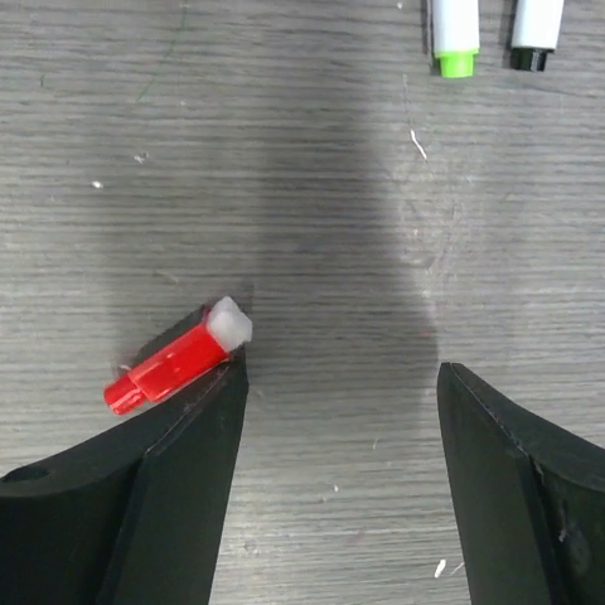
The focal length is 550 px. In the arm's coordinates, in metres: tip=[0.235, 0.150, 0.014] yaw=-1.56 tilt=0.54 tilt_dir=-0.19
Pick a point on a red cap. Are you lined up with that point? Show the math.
Red cap: at (174, 358)
Going straight down, the gripper lands at: (335, 366)
Offset right in the picture ≈ -0.042 m
Offset up in the picture ≈ 0.008 m
Picture right, in the arm's axes = (cos(yaw), sin(yaw)) = (cos(-1.56), sin(-1.56)) = (0.011, -1.000)
Picture up, in the arm's axes = (-sin(yaw), cos(yaw)) = (1.000, 0.011)
Move = offset right · picture right + offset up · picture up = -0.042 · (0.011, -1.000) + 0.008 · (1.000, 0.011) = (0.008, 0.042) m
Target = tip + move = (0.235, 0.150) + (0.008, 0.042) = (0.243, 0.192) m
Distance to move = √(0.008² + 0.042²) = 0.043 m
Lined up (within 0.02 m)? 0.043 ≥ 0.02, so no
